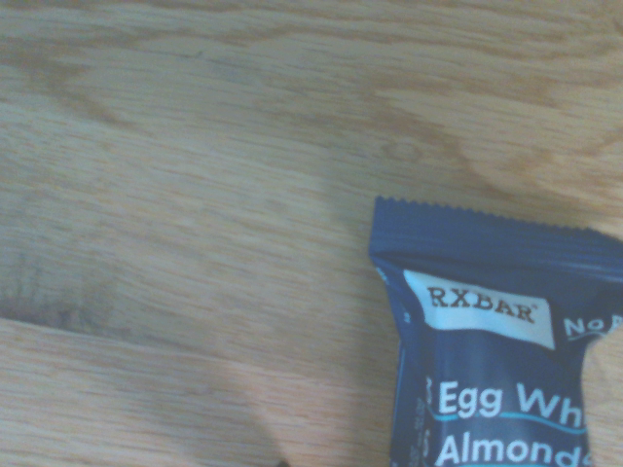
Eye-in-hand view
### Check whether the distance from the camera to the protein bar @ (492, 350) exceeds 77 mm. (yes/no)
yes

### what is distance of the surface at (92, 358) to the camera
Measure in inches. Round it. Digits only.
6

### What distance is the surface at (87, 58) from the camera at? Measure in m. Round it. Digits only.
0.14

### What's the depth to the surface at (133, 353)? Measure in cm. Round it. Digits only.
14

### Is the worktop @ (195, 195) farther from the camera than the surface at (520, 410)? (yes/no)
yes

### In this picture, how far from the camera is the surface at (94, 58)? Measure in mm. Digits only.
140

